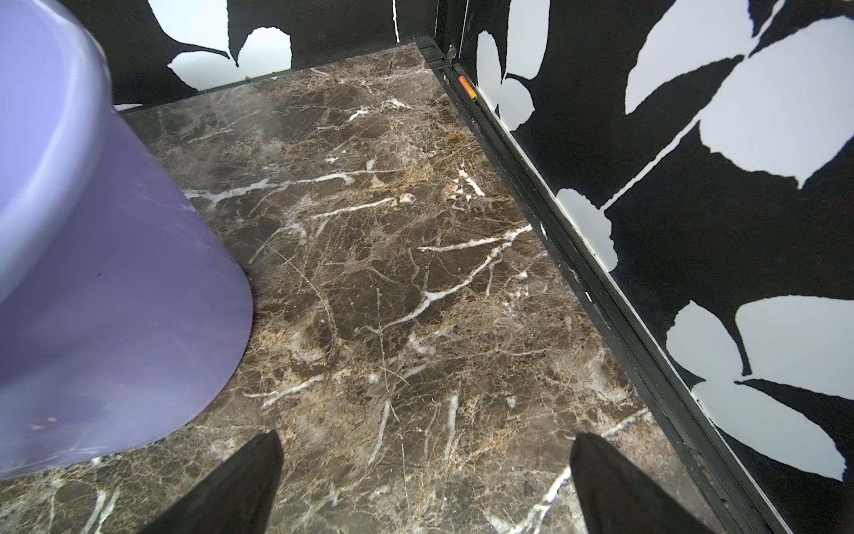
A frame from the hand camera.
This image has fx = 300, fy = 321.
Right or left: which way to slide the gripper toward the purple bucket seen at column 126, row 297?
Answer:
Going by the photo, left.
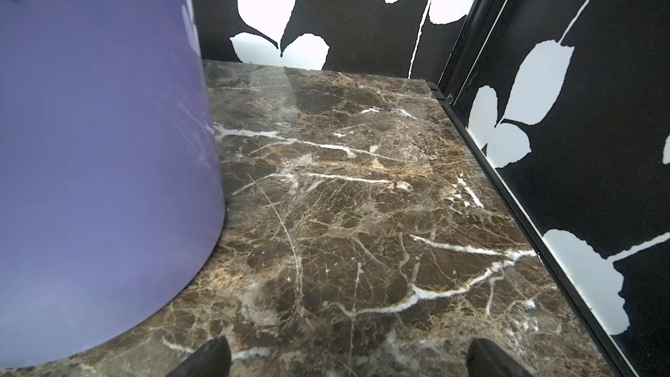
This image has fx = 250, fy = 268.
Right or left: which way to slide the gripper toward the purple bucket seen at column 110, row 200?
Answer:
Going by the photo, left.
